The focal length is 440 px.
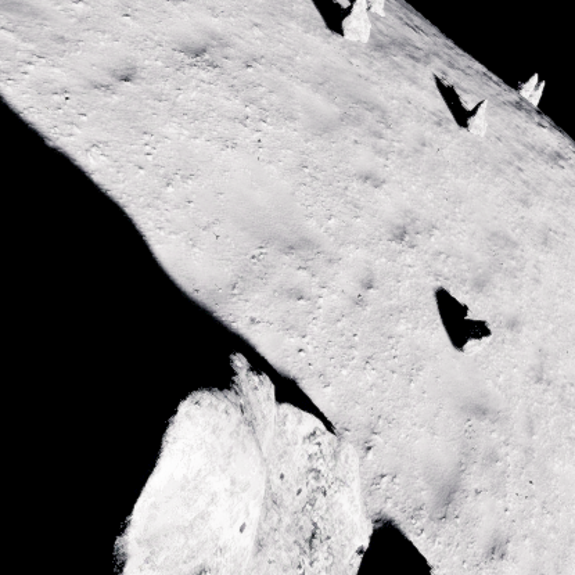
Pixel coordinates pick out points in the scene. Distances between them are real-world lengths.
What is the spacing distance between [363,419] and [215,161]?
387 cm

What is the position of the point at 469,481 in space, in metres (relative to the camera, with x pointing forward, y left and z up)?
(5.99, -2.66, -2.84)

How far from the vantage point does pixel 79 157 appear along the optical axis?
203 inches

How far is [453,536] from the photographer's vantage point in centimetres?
540

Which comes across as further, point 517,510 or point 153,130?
point 517,510

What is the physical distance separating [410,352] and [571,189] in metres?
12.1

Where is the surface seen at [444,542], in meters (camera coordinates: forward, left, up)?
(5.28, -2.04, -3.32)

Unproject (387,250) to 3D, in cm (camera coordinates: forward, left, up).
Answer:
(723, -166, 59)

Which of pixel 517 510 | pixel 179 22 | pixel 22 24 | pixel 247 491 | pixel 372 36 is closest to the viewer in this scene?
pixel 247 491

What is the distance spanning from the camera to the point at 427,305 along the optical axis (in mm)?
7171

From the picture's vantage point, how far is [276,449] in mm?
3827

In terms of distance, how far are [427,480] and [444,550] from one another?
0.88m

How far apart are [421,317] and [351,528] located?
3.62 metres

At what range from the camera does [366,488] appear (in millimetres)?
5048

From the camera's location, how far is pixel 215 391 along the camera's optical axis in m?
2.08

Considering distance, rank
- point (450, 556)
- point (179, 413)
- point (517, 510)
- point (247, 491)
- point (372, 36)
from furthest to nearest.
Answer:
point (372, 36)
point (517, 510)
point (450, 556)
point (247, 491)
point (179, 413)

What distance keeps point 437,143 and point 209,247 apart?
661 cm

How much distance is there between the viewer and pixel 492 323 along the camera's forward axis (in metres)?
8.06

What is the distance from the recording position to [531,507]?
6.48 metres

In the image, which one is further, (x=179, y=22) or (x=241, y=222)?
(x=179, y=22)

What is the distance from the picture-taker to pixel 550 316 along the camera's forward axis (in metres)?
9.56

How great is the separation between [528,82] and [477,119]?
2574 centimetres

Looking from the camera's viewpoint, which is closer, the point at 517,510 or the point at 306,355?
the point at 306,355
